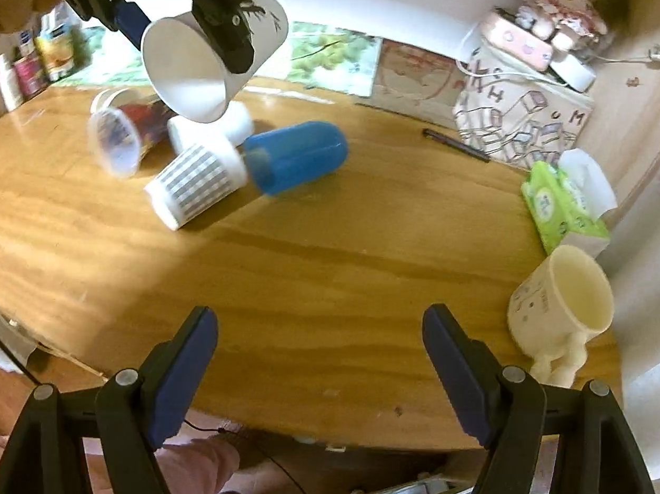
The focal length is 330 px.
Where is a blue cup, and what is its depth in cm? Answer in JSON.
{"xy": [282, 158], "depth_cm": 30.6}
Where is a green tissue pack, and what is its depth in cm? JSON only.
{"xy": [557, 204], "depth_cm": 32.4}
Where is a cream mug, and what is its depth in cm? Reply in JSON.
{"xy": [563, 306], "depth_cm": 19.9}
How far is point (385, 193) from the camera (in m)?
0.373
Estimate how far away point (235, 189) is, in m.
0.344
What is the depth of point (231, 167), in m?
0.292
